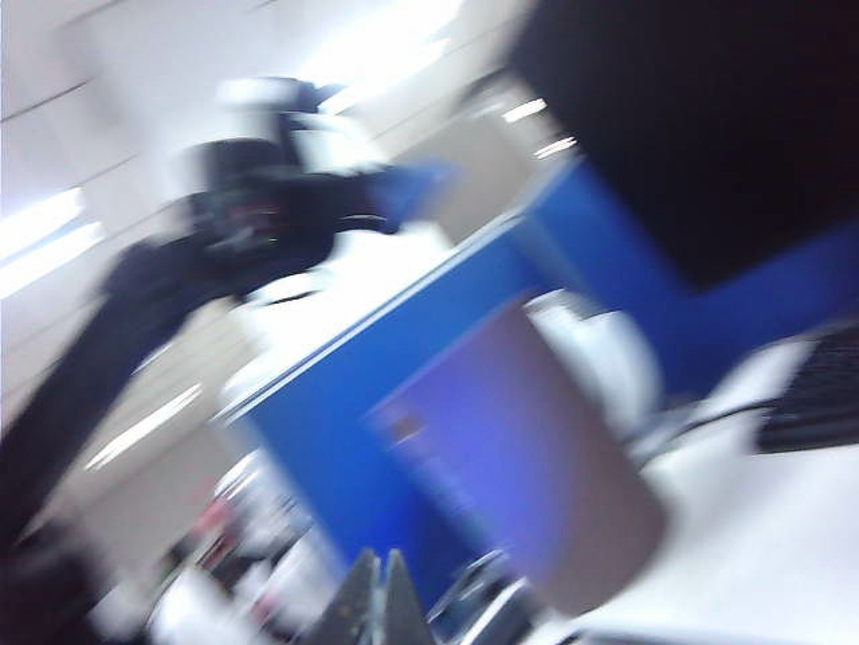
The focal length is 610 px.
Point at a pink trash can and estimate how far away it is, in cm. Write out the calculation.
Pixel: (524, 458)
Endpoints: (440, 355), (623, 587)
Size in the image = √((623 − 440)² + (587 − 355)²) = 295 px
True size ≈ 25.1 cm
Depth = focal length × true size / size in the image = 610 × 25.1 / 295 = 51.9 cm
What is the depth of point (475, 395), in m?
0.519
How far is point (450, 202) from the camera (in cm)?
220.7
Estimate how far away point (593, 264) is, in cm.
100.9
